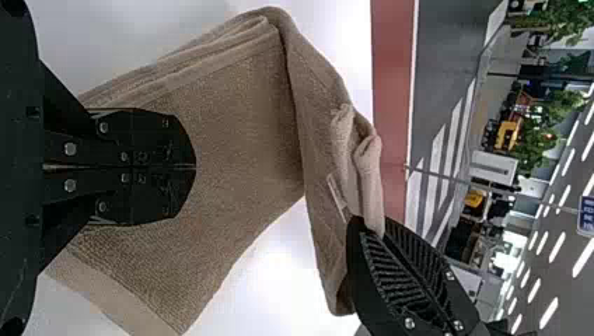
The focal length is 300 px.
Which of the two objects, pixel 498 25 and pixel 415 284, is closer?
pixel 415 284

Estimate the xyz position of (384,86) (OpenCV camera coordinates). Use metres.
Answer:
(0.730, -0.675, 2.531)

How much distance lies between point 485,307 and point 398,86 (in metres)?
7.493

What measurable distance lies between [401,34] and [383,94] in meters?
0.537

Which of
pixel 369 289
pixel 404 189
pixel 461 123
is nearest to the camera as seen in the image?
pixel 369 289

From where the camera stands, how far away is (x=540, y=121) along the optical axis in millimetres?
9013

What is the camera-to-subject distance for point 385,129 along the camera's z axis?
9.252 feet

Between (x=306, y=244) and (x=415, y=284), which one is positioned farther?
(x=306, y=244)

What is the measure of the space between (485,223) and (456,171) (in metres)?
3.434

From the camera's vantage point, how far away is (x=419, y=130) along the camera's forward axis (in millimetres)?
3601

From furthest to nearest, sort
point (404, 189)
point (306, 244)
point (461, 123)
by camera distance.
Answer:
point (461, 123), point (404, 189), point (306, 244)

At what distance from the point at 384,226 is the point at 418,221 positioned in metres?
5.009

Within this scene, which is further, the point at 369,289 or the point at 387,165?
the point at 387,165

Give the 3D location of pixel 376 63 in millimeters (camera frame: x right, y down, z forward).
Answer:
(605, -791, 2318)

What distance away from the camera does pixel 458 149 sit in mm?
5968

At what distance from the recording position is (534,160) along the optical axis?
8517mm

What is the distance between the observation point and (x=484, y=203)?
26.021ft

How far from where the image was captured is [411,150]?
352.2 cm

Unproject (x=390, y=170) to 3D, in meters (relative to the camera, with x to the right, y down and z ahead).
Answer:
(1.002, 0.035, 3.272)

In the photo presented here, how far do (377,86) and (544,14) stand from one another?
6.981 m

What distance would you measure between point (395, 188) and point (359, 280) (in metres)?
3.536

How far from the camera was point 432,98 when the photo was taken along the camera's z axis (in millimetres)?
3672

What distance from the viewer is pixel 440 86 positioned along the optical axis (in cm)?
382.7
